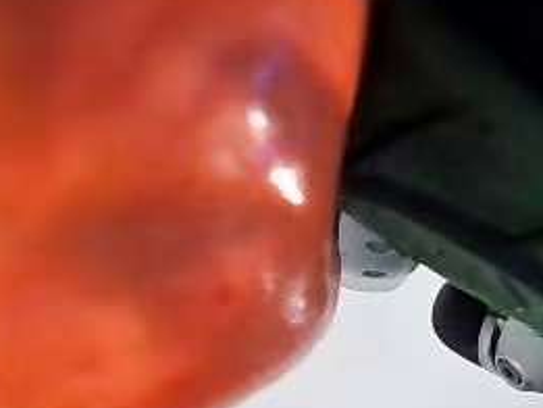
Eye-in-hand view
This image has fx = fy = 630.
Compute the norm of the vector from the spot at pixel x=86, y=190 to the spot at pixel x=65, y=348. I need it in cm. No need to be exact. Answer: 2
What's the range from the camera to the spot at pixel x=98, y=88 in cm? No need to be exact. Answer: 7
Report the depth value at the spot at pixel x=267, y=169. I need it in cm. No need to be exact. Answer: 7
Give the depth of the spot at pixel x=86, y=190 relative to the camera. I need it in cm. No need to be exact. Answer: 7
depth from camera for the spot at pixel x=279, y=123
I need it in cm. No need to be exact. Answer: 7
